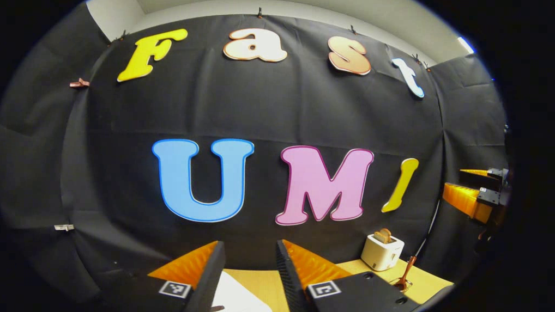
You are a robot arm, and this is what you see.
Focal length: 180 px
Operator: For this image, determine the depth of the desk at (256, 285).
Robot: The z-distance from the camera to the desk at (256, 285) is 52.0 cm.
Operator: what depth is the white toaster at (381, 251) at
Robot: The photo places the white toaster at (381, 251) at a depth of 53.5 cm.
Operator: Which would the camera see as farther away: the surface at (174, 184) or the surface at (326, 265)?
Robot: Of the surface at (174, 184) and the surface at (326, 265), the one farther from the camera is the surface at (174, 184).
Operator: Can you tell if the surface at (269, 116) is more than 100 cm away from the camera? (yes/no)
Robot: no
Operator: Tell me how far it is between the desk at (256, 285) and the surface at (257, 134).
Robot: In the real scene, the desk at (256, 285) and the surface at (257, 134) are separated by 67.1 cm, point to point.
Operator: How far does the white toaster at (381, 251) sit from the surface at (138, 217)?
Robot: As the crow flies, the surface at (138, 217) to the white toaster at (381, 251) is 99.4 cm.
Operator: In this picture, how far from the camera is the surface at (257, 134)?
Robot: The distance from the camera to the surface at (257, 134) comes out to 53.0 cm.
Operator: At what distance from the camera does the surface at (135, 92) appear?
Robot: Measured from the camera, the surface at (135, 92) is 44.6 cm away.
